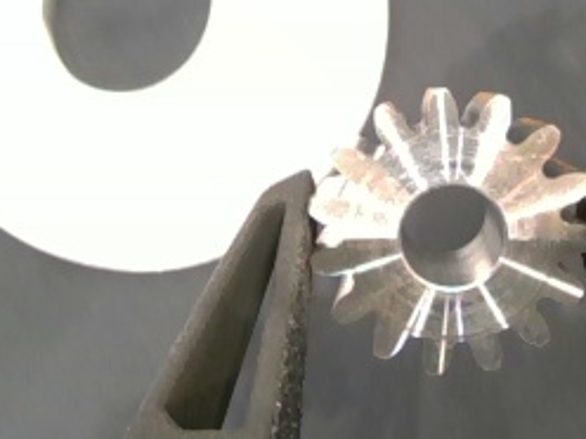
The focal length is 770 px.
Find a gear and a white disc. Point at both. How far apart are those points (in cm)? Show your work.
Gear: pixel (450, 274), depth ≈ 11.2 cm
White disc: pixel (119, 178), depth ≈ 21.1 cm
Offset in the image plane ≈ 8.4 cm
Depth offset = 21.1 - 11.2 = 9.9 cm
Total distance = sqrt(offset in the image plane^2 + depth offset^2) = sqrt(8.4^2 + 9.9^2) = 13.0 cm
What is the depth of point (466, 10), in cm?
21.0
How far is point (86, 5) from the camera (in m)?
0.216
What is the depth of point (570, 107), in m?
0.210
